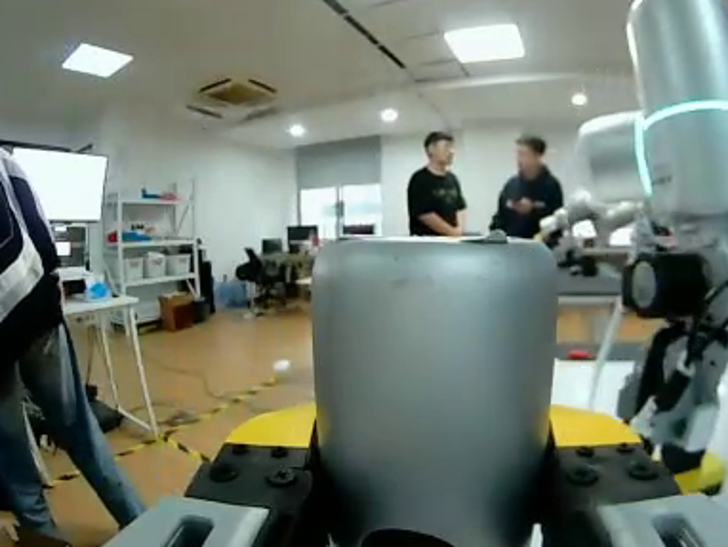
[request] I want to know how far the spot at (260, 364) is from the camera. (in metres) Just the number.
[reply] 3.128
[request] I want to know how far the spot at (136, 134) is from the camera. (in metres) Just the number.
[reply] 4.146
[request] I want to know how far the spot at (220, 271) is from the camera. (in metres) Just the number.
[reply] 5.241
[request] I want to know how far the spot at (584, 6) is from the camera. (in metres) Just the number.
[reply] 2.115
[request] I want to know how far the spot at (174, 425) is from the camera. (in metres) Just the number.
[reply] 1.997
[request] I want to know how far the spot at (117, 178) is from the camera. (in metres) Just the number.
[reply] 4.007
